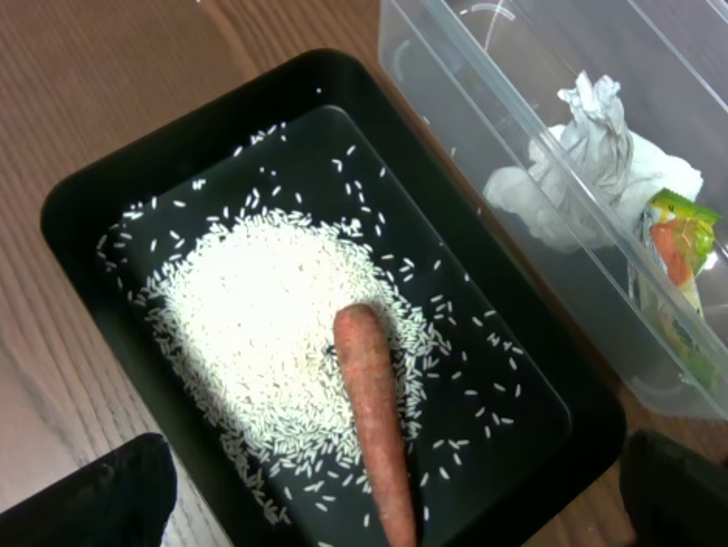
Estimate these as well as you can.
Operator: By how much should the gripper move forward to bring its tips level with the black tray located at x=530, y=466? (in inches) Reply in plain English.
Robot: Along where the gripper points, the separation between its tips and the black tray located at x=530, y=466 is 5.2 in.
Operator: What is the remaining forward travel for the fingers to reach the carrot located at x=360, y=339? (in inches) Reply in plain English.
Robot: In the pointing direction, the distance still to close between the jaws and the carrot located at x=360, y=339 is 5.8 in.
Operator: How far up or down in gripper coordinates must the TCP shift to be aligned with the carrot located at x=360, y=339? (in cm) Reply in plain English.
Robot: The gripper's vertical error to the carrot located at x=360, y=339, expressed in its own frame, is 6.8 cm down.
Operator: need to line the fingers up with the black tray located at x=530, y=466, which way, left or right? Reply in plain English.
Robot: In the photo, the black tray located at x=530, y=466 is found to the right of the gripper.
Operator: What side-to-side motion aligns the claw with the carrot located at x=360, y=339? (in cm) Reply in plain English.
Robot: To be in line with the carrot located at x=360, y=339, the fingertips should slide 1.6 cm to the left.
